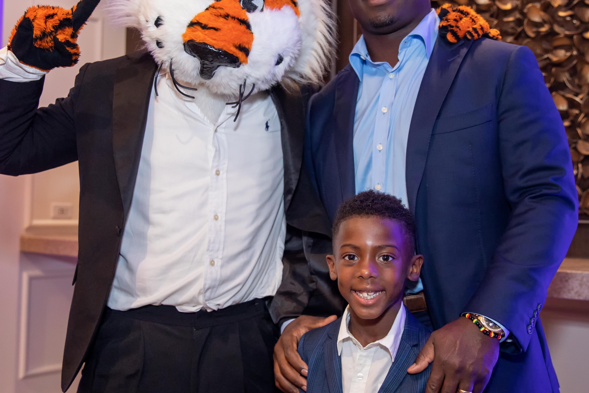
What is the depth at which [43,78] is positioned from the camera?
1.49 m

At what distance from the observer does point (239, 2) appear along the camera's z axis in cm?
147

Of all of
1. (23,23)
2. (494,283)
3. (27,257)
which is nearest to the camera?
(494,283)

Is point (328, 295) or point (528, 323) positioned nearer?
point (528, 323)

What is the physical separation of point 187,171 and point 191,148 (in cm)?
5

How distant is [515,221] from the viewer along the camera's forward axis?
49.3 inches

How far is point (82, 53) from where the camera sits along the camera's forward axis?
416 centimetres

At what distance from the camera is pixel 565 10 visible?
8.24 ft

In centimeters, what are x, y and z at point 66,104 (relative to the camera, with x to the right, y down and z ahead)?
(-52, -21, 164)

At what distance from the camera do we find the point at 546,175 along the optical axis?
1262mm

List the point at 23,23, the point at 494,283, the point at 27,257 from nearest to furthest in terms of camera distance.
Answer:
the point at 494,283 < the point at 23,23 < the point at 27,257

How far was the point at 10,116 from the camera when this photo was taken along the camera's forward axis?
1513mm

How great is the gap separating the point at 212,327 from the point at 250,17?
673 mm

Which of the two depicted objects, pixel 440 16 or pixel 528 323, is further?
pixel 440 16

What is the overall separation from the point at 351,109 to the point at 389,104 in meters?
0.09

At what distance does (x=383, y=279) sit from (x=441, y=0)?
189 cm

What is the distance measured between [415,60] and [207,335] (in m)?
0.74

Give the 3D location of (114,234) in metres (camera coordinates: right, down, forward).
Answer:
(-0.39, 0.08, 1.55)

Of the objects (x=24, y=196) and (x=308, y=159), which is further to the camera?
(x=24, y=196)

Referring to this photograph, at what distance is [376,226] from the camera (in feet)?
4.22

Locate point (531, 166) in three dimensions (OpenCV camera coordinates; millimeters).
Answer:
(427, -53, 1274)

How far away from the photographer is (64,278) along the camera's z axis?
389 centimetres

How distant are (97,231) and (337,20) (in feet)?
6.59
